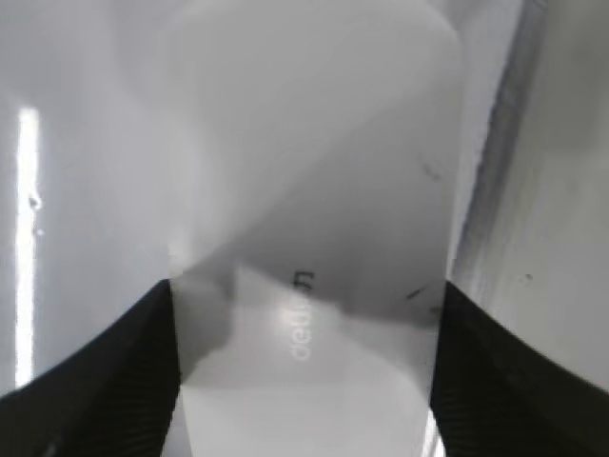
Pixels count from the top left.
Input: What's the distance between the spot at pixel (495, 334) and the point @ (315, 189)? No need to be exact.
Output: approx. 4 cm
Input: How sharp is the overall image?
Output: It is blurry, with little fine detail.
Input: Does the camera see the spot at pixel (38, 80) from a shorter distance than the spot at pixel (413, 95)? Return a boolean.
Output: false
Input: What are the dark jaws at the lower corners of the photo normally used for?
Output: Gripping and holding objects.
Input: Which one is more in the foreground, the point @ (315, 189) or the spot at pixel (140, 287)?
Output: the point @ (315, 189)
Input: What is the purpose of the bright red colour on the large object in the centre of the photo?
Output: The object is not red; it is whitish-grey.
